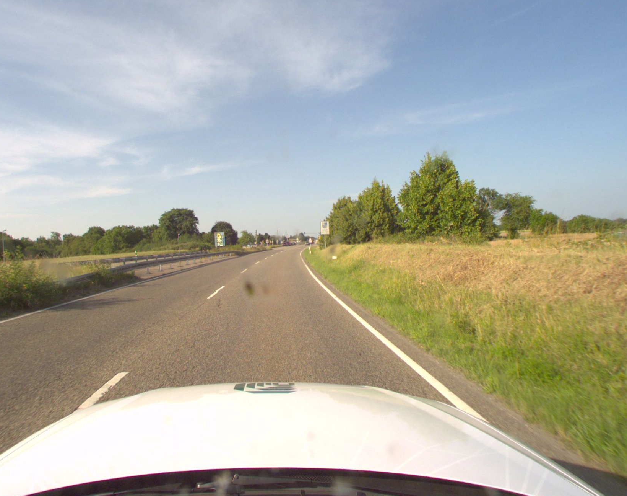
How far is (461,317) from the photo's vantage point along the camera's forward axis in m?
6.74

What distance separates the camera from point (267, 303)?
9304mm

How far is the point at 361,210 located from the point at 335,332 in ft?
94.7

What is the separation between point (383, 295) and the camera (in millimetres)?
9297

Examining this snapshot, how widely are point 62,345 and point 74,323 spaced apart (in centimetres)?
163

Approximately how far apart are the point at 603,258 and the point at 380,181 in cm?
3009

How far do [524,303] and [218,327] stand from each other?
4.87 m

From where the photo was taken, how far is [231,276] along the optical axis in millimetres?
17179

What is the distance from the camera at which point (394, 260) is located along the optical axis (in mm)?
13400

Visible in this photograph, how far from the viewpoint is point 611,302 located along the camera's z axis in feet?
16.5

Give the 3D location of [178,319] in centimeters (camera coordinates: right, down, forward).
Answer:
(-275, 143, 719)

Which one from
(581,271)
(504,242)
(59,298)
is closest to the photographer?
(581,271)

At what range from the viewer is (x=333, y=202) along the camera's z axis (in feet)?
212

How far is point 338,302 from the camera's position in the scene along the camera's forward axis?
31.6ft

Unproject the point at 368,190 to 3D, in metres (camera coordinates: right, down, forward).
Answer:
(4.78, -5.30, 35.49)

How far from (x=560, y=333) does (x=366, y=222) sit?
95.6 feet

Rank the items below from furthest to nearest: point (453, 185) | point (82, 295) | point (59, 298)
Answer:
point (453, 185) > point (82, 295) > point (59, 298)

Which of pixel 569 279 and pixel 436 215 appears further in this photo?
pixel 436 215

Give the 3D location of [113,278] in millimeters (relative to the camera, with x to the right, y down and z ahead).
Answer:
(-7466, 1100, 12858)

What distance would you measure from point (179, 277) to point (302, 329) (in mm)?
11324

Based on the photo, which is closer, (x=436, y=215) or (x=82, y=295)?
(x=82, y=295)

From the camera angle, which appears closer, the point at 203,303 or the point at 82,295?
the point at 203,303

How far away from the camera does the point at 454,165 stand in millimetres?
20085
